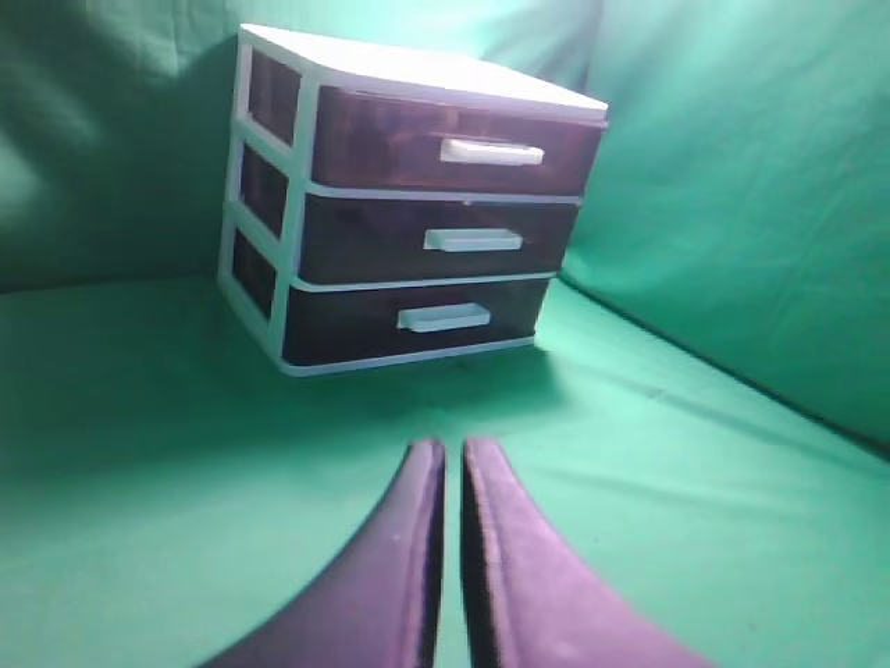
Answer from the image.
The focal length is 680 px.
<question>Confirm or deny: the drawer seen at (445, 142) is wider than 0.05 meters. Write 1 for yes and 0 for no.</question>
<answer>1</answer>
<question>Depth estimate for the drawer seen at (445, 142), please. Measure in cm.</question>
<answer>64 centimeters.</answer>
